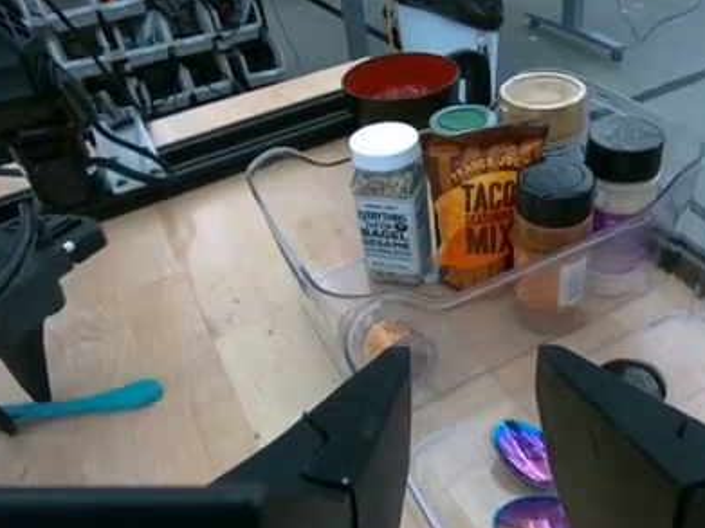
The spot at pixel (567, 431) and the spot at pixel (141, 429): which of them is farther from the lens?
My answer is the spot at pixel (141, 429).
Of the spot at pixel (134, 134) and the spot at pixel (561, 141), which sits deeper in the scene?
That's the spot at pixel (134, 134).
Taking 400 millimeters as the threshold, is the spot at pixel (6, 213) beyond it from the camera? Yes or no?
yes
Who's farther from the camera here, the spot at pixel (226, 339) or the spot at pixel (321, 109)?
Probably the spot at pixel (321, 109).
